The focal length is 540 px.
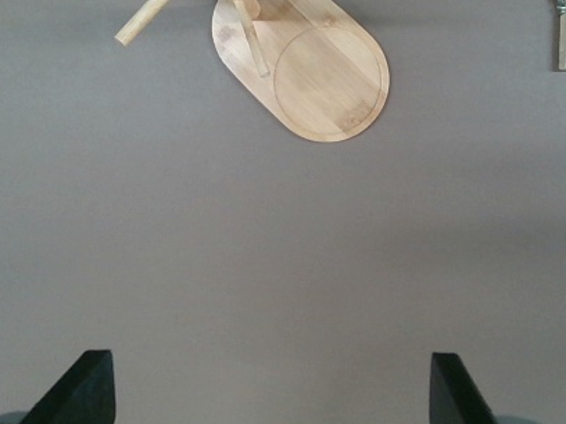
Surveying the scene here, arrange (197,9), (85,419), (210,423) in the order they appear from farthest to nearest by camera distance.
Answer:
(210,423)
(197,9)
(85,419)

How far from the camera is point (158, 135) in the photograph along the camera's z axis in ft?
2.039

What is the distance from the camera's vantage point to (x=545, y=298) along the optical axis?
63.1 cm

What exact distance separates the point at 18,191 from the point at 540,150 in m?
0.609

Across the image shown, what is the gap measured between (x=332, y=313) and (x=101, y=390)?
0.516 meters

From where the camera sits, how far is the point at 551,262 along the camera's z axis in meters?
0.623

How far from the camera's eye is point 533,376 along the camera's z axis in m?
0.650

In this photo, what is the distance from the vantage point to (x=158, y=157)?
62.6 cm

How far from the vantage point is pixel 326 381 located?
66.5 cm

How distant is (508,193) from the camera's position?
61.0 centimetres

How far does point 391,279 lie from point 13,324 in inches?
18.20

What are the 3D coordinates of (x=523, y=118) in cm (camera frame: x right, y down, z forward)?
(27.4, -10.6, 59.4)

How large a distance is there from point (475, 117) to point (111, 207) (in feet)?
1.422

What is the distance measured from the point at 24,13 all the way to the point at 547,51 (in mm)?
591

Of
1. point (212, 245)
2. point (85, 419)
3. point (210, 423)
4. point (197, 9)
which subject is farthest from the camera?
point (210, 423)

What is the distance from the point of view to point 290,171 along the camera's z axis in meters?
0.620

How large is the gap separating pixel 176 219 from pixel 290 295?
0.162 metres

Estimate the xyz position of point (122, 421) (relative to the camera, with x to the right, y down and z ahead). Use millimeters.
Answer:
(-198, 260, 690)

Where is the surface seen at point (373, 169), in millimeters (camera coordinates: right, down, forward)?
(105, -49, 615)

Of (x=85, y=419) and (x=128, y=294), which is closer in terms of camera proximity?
(x=85, y=419)

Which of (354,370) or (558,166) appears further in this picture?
(354,370)

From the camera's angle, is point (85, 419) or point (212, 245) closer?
point (85, 419)

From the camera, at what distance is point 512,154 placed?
60.2 centimetres
